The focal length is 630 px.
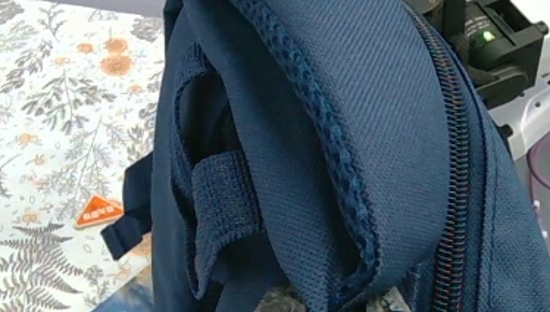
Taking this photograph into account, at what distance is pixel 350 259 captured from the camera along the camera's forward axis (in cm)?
12.0

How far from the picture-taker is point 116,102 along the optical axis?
80.8 centimetres

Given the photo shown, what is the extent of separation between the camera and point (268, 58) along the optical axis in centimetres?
14.9

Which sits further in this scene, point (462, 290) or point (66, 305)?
point (66, 305)

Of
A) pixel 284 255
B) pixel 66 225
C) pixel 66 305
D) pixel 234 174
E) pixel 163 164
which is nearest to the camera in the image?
pixel 284 255

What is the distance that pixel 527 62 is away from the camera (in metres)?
0.490

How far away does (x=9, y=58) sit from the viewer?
0.851 m

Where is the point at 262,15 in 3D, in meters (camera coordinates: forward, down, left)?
(0.141, -0.030, 0.002)

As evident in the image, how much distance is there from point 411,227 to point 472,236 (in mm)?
33

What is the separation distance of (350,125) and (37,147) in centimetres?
68.6

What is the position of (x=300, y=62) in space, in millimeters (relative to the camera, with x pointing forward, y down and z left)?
(130, -19, -6)

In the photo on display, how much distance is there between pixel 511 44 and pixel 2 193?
0.534 m

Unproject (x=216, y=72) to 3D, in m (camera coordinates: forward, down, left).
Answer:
(0.161, -0.020, 0.014)

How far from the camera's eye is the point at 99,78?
2.737 ft

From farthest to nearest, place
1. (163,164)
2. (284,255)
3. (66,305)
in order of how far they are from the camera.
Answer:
(66,305) > (163,164) > (284,255)

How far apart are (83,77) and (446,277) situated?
757mm

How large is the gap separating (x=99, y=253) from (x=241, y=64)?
1.777 ft

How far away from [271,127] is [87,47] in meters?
0.786

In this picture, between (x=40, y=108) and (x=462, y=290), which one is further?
(x=40, y=108)

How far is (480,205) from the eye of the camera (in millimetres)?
149

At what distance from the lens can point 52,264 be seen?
25.34 inches

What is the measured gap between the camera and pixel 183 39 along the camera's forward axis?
178 mm

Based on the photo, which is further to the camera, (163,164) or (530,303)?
(163,164)
